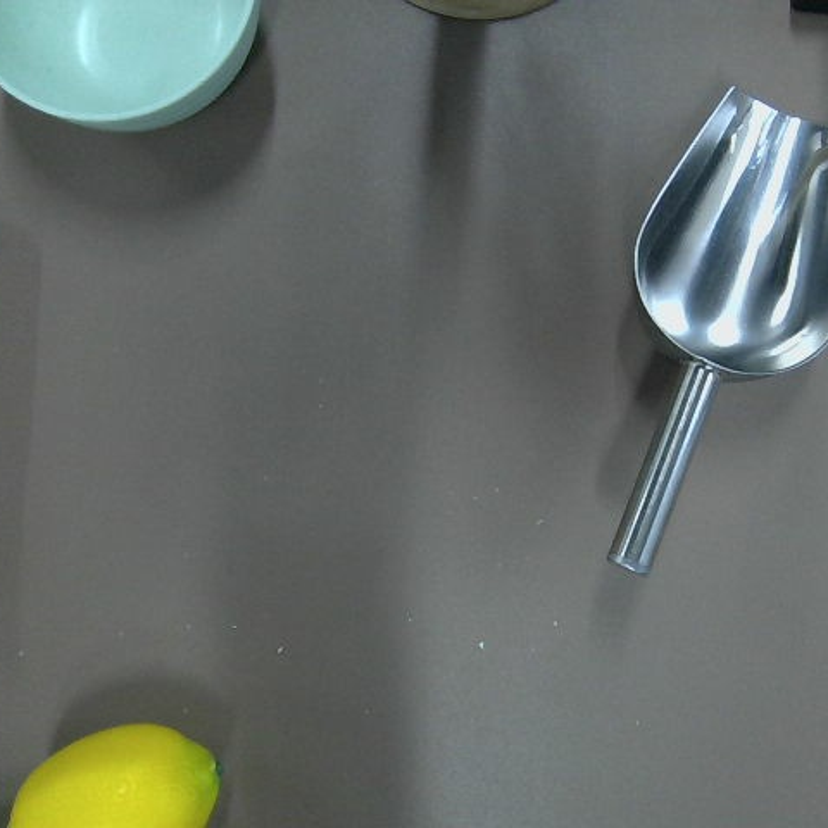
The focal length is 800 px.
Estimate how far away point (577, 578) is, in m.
0.39
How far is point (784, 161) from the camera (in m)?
0.39
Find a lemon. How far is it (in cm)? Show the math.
Pixel: (128, 775)
Edge pixels: (28, 776), (218, 776)
Apparent size = 218 − 28 = 190 px
Physical size ≈ 7.8 cm
Depth = focal length × physical size / apparent size = 800 × 7.8 / 190 = 32.8 cm
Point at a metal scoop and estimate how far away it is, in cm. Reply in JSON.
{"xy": [744, 245], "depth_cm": 37.5}
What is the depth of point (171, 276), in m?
0.40
